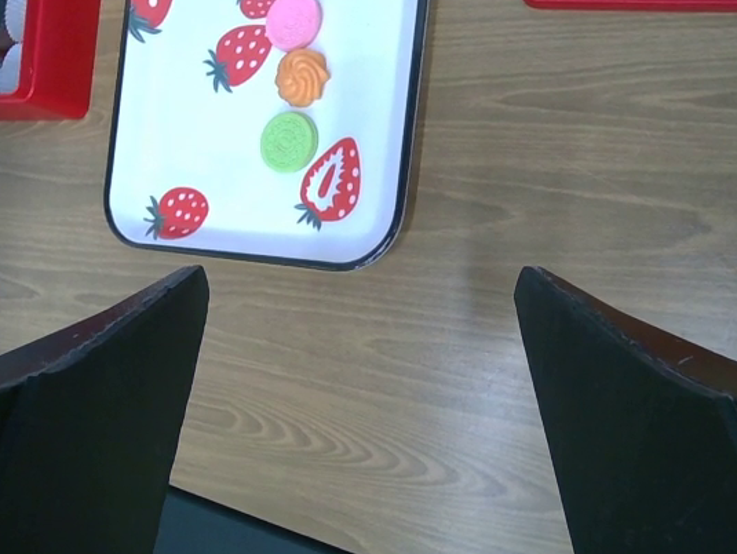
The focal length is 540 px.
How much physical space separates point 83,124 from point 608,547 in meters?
0.52

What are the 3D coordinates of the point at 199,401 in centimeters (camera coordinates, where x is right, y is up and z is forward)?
(-13.4, -9.9, 42.5)

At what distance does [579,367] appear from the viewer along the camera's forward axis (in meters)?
0.11

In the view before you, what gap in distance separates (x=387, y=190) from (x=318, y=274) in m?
0.08

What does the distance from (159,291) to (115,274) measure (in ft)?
1.25

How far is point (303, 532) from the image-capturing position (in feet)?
1.26

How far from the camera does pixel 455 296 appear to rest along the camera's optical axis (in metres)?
0.34

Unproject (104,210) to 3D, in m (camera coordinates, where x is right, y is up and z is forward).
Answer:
(-0.231, 0.058, 0.462)

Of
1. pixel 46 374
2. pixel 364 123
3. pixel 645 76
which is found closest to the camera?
pixel 46 374

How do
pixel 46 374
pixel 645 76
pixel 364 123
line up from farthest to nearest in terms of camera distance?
pixel 364 123 → pixel 645 76 → pixel 46 374

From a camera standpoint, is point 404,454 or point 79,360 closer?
point 79,360

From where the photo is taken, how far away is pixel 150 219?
1.418ft

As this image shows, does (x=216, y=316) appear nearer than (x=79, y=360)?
No

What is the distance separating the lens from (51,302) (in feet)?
1.60

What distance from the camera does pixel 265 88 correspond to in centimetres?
39.3

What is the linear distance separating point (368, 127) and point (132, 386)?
288 mm

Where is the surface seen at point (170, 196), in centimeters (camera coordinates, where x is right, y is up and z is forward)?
(-15.9, 6.5, 42.6)

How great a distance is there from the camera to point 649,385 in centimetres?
8.4

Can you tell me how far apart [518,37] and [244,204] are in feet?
0.72

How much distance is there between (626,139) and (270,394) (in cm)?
28.8

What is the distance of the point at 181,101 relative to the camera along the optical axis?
1.390ft

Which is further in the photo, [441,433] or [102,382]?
[441,433]

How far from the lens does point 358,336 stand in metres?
0.37
